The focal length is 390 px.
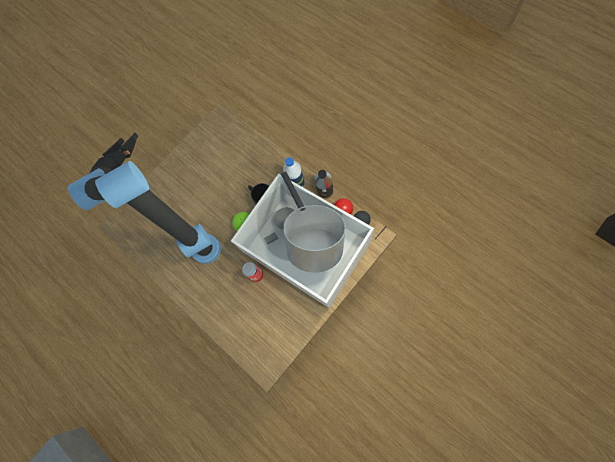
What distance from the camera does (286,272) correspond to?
149.2 centimetres

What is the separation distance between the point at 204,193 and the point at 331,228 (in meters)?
0.59

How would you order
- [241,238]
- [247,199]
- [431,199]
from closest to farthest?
1. [241,238]
2. [247,199]
3. [431,199]

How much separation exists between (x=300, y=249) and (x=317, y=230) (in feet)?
0.69

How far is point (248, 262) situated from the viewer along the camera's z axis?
1382 mm

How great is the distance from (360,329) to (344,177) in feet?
3.23

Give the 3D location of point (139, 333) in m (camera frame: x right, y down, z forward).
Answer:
(-1.051, 0.642, 2.450)

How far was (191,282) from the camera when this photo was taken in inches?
60.02

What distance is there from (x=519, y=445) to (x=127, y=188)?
2.27 metres

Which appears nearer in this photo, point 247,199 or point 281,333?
point 281,333

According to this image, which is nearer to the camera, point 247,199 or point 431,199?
point 247,199

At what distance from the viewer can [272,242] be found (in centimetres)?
153.1

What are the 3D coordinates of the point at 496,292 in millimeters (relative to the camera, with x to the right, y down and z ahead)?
(1103, 362, 2288)

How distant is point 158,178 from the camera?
167.3cm

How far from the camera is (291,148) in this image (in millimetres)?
2707

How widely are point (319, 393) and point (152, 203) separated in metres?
1.60

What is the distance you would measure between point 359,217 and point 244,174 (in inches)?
20.54

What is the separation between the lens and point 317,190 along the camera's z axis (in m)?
1.51

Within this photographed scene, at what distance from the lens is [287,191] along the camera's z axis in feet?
5.07

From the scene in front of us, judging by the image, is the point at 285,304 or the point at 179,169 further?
the point at 179,169

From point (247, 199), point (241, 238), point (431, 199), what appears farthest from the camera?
point (431, 199)

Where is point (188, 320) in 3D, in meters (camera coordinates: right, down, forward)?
(-0.740, 0.558, 2.440)

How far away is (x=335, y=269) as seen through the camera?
1.47m
